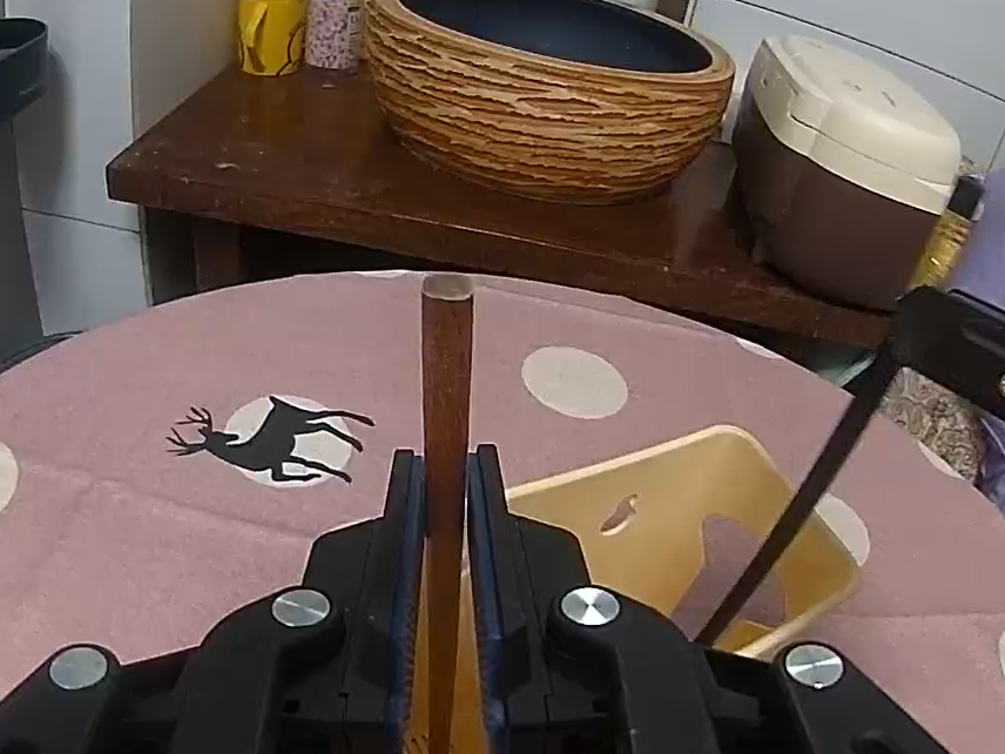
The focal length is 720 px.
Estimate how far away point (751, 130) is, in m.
0.638
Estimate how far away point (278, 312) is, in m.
0.471
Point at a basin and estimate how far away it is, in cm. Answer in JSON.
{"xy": [525, 88], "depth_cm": 56.5}
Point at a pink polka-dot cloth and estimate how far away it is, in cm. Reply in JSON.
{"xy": [140, 480], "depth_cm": 34.2}
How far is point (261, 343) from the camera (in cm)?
44.4
